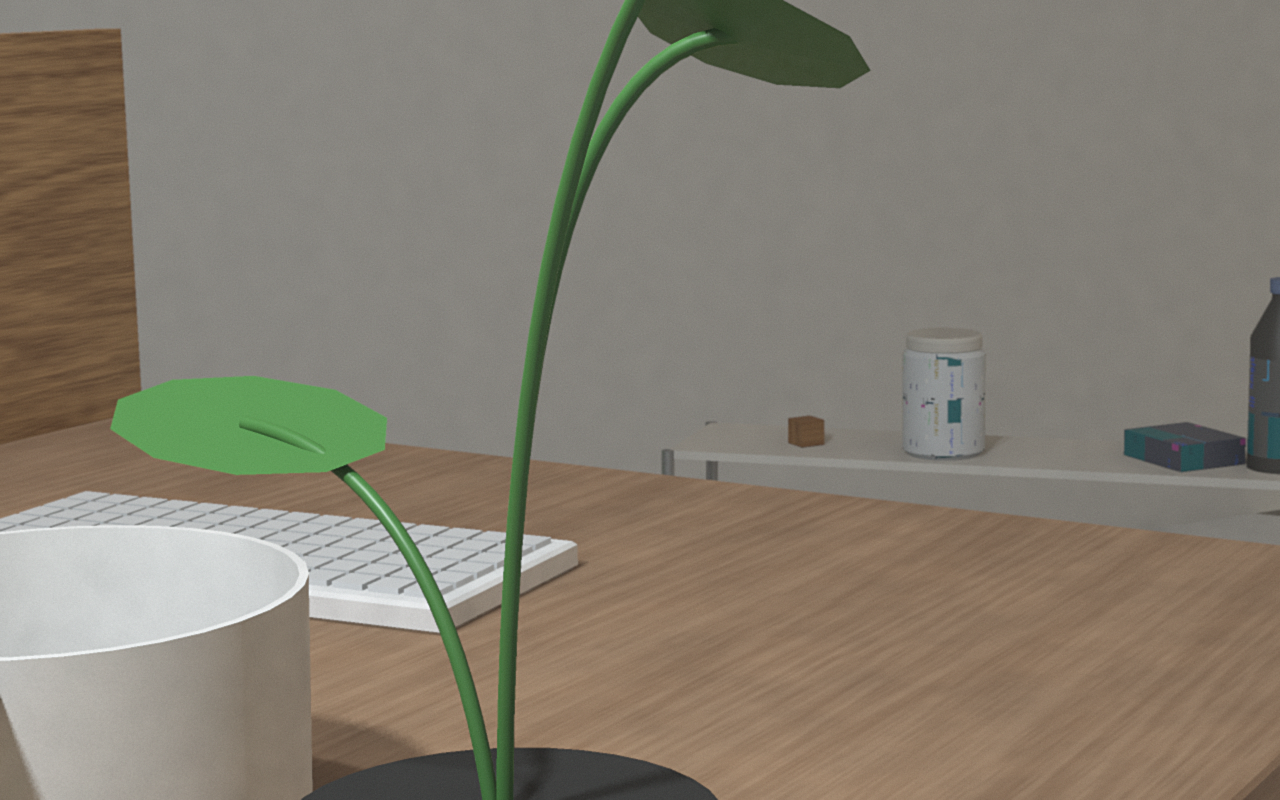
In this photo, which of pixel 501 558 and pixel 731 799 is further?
pixel 501 558

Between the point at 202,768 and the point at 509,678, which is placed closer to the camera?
the point at 509,678

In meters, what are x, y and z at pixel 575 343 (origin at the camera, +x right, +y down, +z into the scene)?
(-0.117, -0.102, 4.333)

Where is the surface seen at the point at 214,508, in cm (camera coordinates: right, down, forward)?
(-22.0, 5.6, 123.9)

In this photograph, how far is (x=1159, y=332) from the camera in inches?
193.80

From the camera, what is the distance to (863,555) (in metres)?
1.187

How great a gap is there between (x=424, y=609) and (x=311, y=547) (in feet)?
0.378

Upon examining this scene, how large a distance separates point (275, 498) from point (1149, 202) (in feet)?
12.339

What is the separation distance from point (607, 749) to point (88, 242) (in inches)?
30.40

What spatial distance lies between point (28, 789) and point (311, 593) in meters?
0.379

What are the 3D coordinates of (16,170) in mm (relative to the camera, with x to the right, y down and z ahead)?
(-389, -143, 1495)

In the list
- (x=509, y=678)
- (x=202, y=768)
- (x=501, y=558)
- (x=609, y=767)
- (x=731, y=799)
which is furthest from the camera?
(x=501, y=558)

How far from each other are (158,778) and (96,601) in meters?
0.159

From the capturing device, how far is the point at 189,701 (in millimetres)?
725

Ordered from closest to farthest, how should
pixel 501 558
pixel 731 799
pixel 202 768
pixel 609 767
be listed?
pixel 609 767 → pixel 202 768 → pixel 731 799 → pixel 501 558

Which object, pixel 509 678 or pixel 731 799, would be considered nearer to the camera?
pixel 509 678

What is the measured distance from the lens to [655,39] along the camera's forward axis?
430.9cm

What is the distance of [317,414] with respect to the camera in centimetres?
60.7

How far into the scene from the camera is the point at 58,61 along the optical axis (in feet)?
4.980

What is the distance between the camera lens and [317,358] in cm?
411.8

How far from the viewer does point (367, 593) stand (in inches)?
42.46

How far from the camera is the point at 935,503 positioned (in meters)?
4.740

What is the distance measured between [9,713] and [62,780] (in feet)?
0.085
